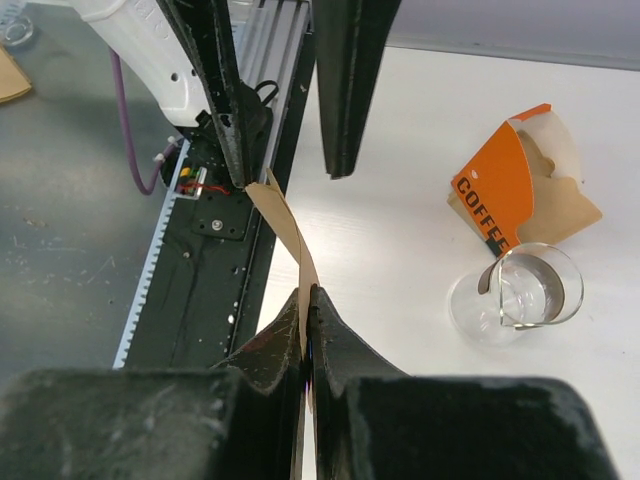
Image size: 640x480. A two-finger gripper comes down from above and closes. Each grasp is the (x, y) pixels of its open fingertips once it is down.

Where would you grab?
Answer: [[94, 146], [142, 100]]

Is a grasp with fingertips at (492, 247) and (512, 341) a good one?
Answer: Yes

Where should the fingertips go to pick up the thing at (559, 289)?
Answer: [[490, 254], [537, 337]]

